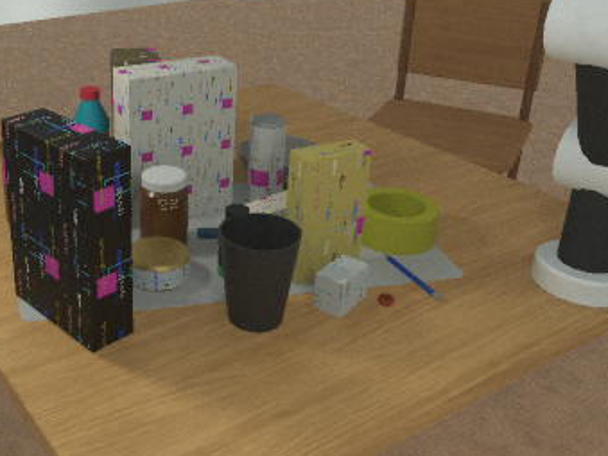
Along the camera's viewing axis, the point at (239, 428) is 755 mm out.
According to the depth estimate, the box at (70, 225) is 772 mm from the camera.
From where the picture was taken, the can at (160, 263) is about 935 mm away.
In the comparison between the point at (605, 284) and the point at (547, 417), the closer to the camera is the point at (605, 284).
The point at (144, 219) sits 998 mm from the camera.
